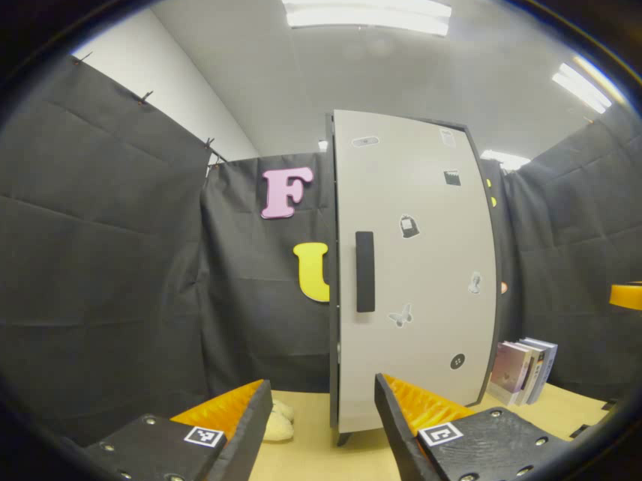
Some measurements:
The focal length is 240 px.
<question>distance from camera to point [183, 398]?
A) 731 millimeters
B) 1241 millimeters
C) 2108 millimeters</question>
<answer>A) 731 millimeters</answer>
<question>distance from camera to point [314, 223]?
A) 1270 millimeters
B) 2766 millimeters</question>
<answer>A) 1270 millimeters</answer>
<question>distance from camera to point [234, 280]?
A) 1857 millimeters
B) 680 millimeters
C) 3070 millimeters
D) 1124 millimeters</question>
<answer>D) 1124 millimeters</answer>
<question>distance from camera to point [135, 355]?
A) 293 millimeters
B) 609 millimeters</question>
<answer>B) 609 millimeters</answer>
<question>distance from camera to point [194, 332]?
A) 488 millimeters
B) 979 millimeters</question>
<answer>B) 979 millimeters</answer>
<question>distance from camera to point [306, 206]?
A) 625 millimeters
B) 2766 millimeters
C) 1315 millimeters</question>
<answer>C) 1315 millimeters</answer>
